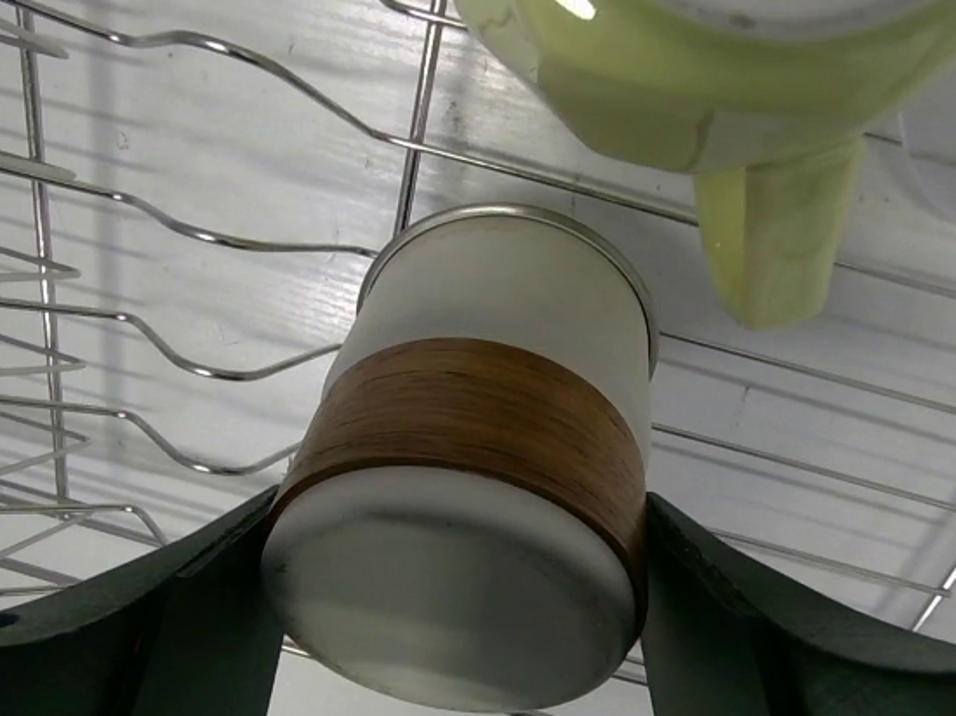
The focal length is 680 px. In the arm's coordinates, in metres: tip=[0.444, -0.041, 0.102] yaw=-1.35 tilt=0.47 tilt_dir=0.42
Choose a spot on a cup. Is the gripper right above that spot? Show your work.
Cup: pixel (454, 563)
Going straight down, the gripper lands at: (465, 502)
Offset right in the image ≈ 0.005 m
Offset up in the image ≈ 0.017 m, ignoring height (the point only appears below the landing spot because of the viewpoint)
Image right, in the arm's axes = (cos(yaw), sin(yaw)) = (cos(-1.35), sin(-1.35)) = (0.219, -0.976)
Image up, in the arm's axes = (-sin(yaw), cos(yaw)) = (0.976, 0.219)
Move = offset right × image right + offset up × image up = 0.005 × (0.219, -0.976) + 0.017 × (0.976, 0.219) = (0.018, -0.001) m
Goal = tip + move = (0.444, -0.041) + (0.018, -0.001) = (0.462, -0.042) m
Distance to move = √(0.018² + (-0.001)²) = 0.018 m
Lined up (within 0.02 m)? 0.018 < 0.02, so yes
